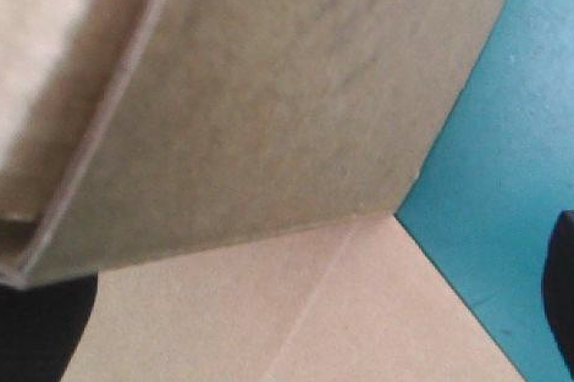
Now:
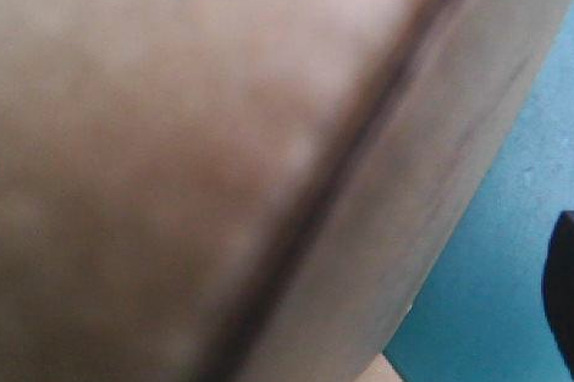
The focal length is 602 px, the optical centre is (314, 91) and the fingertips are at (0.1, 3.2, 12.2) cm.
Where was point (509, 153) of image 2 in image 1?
[497, 37]
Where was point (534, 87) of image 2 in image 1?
out of view
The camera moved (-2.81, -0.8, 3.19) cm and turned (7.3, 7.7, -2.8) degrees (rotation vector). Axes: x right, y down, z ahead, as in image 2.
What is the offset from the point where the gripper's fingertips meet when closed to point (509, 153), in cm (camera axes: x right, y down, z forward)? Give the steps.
In image 1: (497, 37)
Lens distortion: small
Corrected for the turn = (497, 37) rotated by (-7.3, -7.7, 2.8) degrees = (412, 121)
Parallax in x = 412 − 509 = -97 px
Pixels from centre = 412 − 314 = 98 px
Depth = (focal length × move right − pixels from centre × move ahead) ÷ parallax = (602 × (-2.81) − 98 × 3.19) ÷ (-97) = (-1691.62 − 312.62) ÷ (-97) = -2004.24 ÷ (-97) = 20.7 cm
Right of the camera = (x − centre x) × depth ÷ focal length = (509 − 314) × 20.7 ÷ 602 = 6.7 cm
Down from the camera = (y − centre y) × depth ÷ focal length = (153 − 91) × 20.7 ÷ 602 = 2.1 cm
Offset = (right, down, depth) − fingertips = (6.7, 2.1, 20.7) − (0.1, 3.2, 12.2) = (6.6, -1.1, 8.5) cm
Between the fingers? no
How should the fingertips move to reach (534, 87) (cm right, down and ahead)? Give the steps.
In image 1: out of view, so can't triangulate
Depth by eye ≈ 20.5 cm
Right of the camera = (x − centre x) × depth ÷ focal length = (534 − 314) × 20.5 ÷ 602 = 7.5 cm
Down from the camera = (y − centre y) × depth ÷ focal length = (87 − 91) × 20.5 ÷ 602 = -0.1 cm
Offset = (right, down, depth) − fingertips = (7.5, -0.1, 20.5) − (0.1, 3.2, 12.2) = (7.4, -3.3, 8.3) cm
Between the fingers? no
